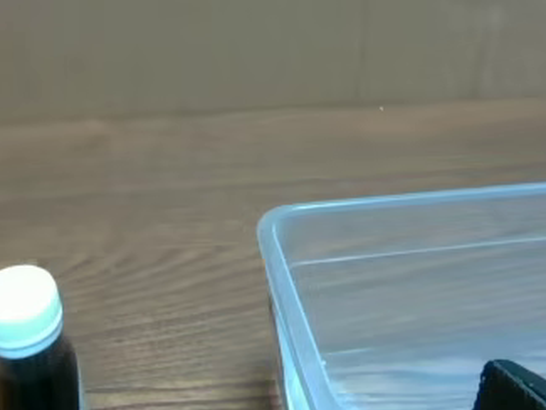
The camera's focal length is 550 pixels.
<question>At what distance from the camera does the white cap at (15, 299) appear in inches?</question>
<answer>7.7 inches</answer>
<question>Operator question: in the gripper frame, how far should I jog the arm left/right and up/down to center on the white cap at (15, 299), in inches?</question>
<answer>left by 2.8 inches; down by 2.0 inches</answer>
